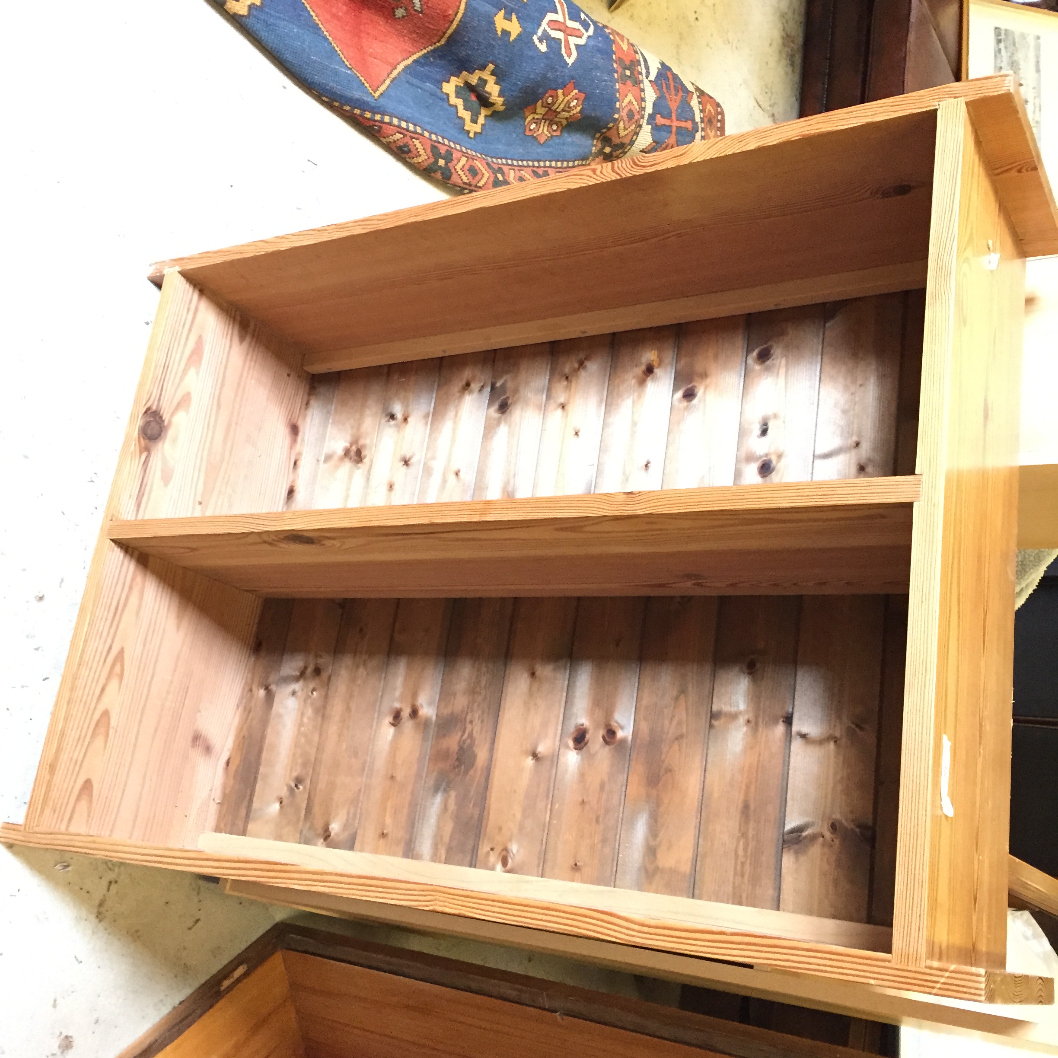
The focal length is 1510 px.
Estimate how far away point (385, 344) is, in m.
2.03
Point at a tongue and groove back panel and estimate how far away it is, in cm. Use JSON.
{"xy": [603, 677], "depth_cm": 173.6}
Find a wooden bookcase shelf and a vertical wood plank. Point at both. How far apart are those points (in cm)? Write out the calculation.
Wooden bookcase shelf: at (565, 546), depth ≈ 156.4 cm
Vertical wood plank: at (963, 569), depth ≈ 136.3 cm
Difference in the image plane ≈ 35.5 cm
Depth difference = 156.4 - 136.3 = 20.1 cm
Total distance = sqrt(difference in the image plane^2 + depth difference^2) = sqrt(35.5^2 + 20.1^2) = 40.8 cm
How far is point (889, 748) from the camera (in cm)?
153.7
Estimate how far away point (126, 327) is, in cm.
186.7
